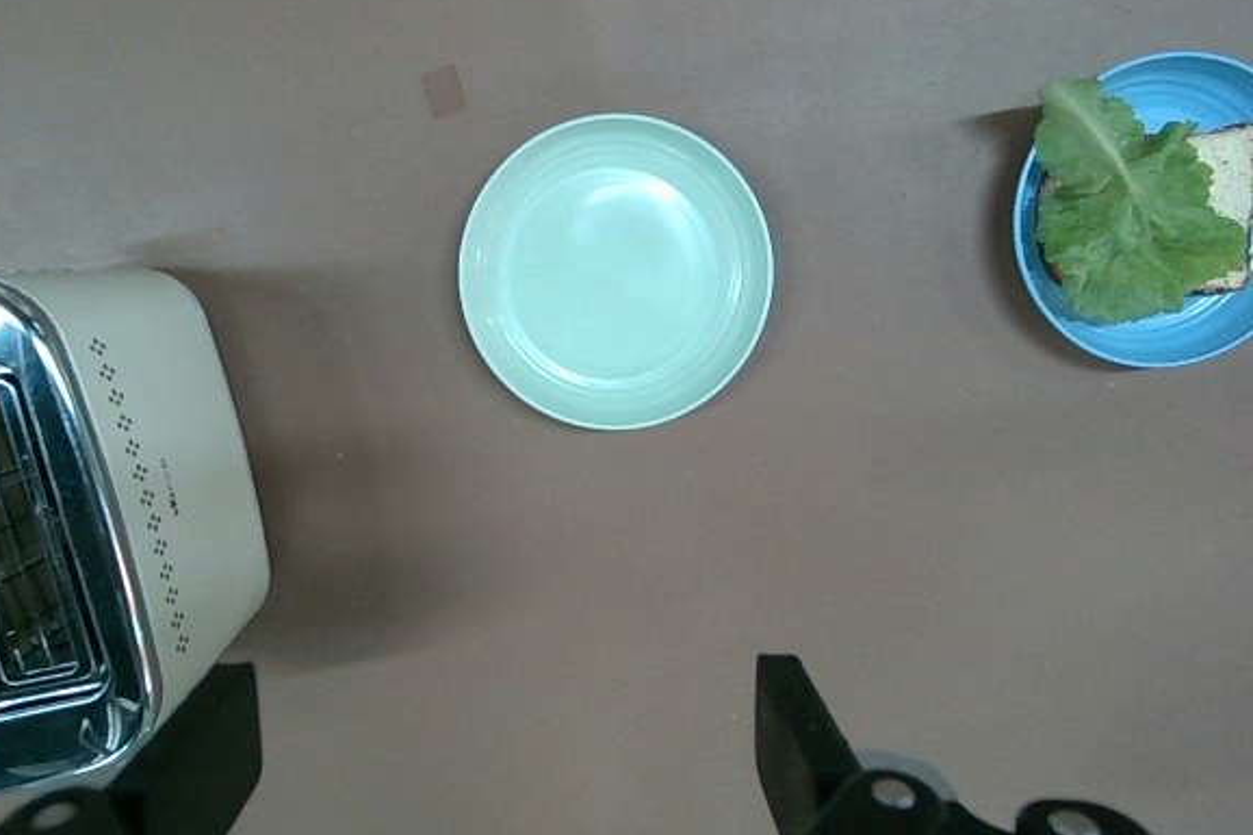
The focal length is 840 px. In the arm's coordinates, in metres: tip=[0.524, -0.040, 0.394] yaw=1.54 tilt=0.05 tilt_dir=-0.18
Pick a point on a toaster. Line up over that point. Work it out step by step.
Toaster: pixel (61, 402)
Going straight down, the gripper lands at: (555, 370)
Gap right in the picture ~ -0.222 m
Gap up in the picture ~ 0.017 m, ignoring height (the point only appears below the landing spot because of the viewpoint)
Picture right, in the arm's axes = (cos(yaw), sin(yaw)) = (cos(1.54), sin(1.54)) = (0.031, 1.000)
Picture up, in the arm's axes = (-sin(yaw), cos(yaw)) = (-1.000, 0.031)
Move = gap right * picture right + gap up * picture up = -0.222 * (0.031, 1.000) + 0.017 * (-1.000, 0.031) = (-0.024, -0.221) m
Target = tip + move = (0.524, -0.040) + (-0.024, -0.221) = (0.500, -0.261) m
Length of the move = sqrt((-0.024)**2 + (-0.221)**2) = 0.222 m
Lined up before moving (within 0.02 m)? 0.222 >= 0.02, so no
